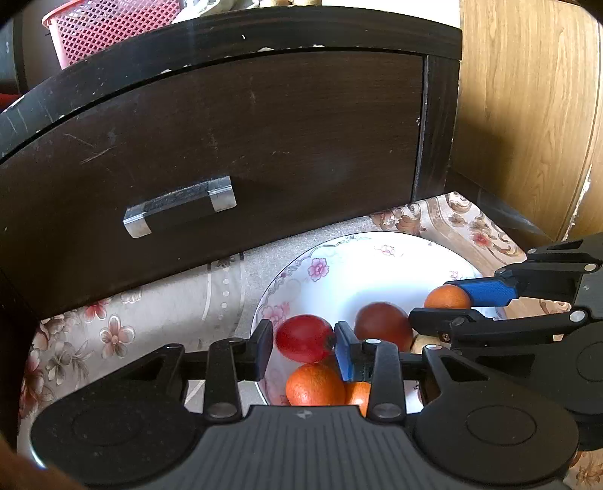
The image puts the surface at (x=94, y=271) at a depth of 21.2 cm.
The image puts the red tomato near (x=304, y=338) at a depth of 13.9 cm.
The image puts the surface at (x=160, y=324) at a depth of 22.4 cm.
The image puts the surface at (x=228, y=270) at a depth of 25.0 cm.
